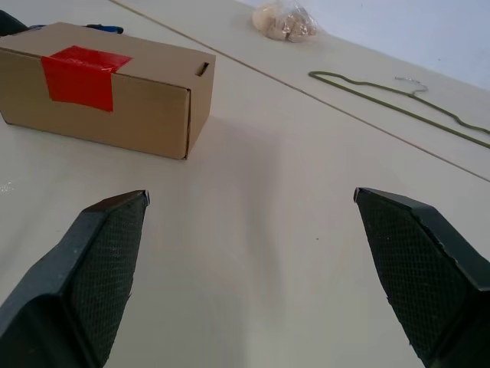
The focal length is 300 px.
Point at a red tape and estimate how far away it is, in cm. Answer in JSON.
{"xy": [77, 72], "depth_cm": 19.5}
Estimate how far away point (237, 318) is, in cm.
14.7
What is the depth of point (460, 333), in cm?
5.9
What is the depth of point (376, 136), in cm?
33.1
